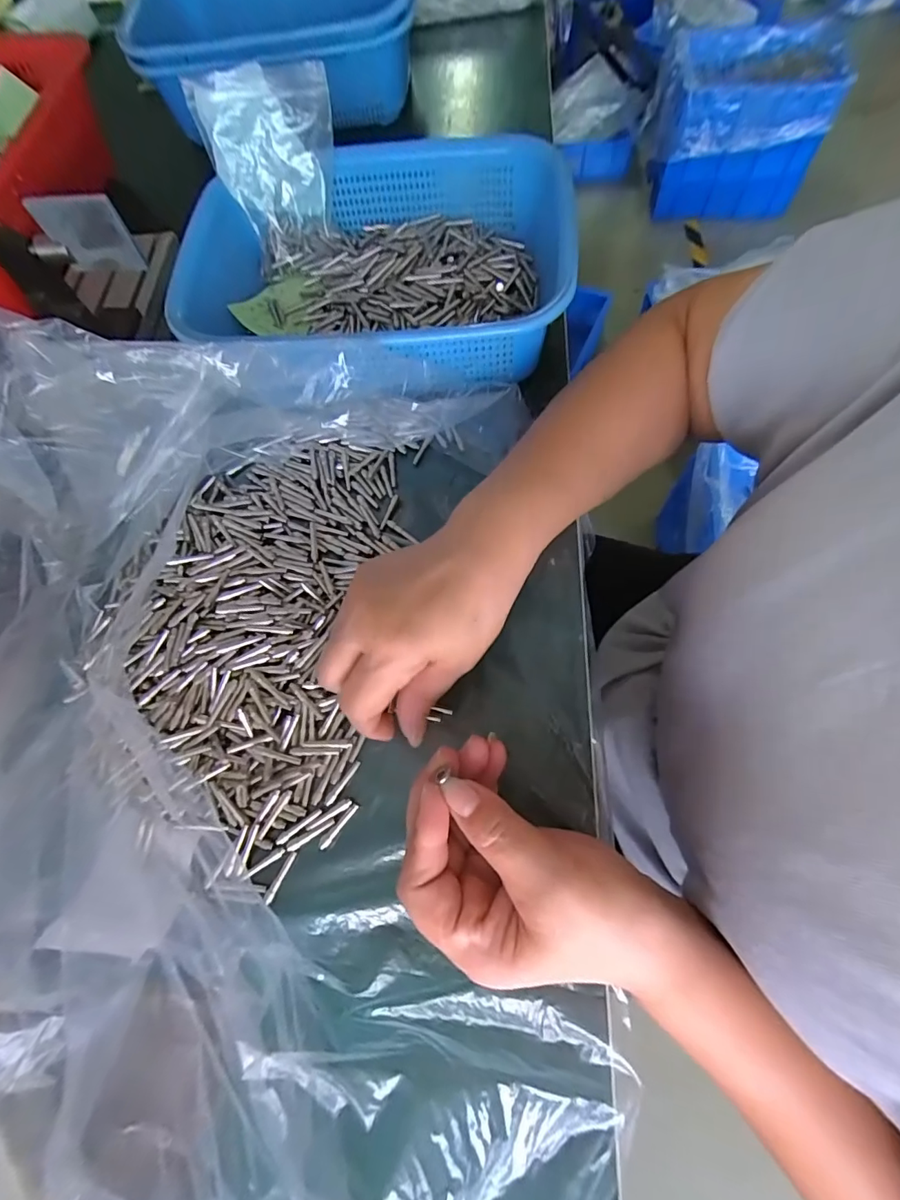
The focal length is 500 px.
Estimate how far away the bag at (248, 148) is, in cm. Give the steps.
Edges: (259, 63), (260, 233)
Actual size ≈ 13.8 cm
Size in pixels = √((260 − 259)² + (233 − 63)²) = 170 px
Depth = focal length × actual size / size in pixels = 500 × 13.8 / 170 = 40.6 cm
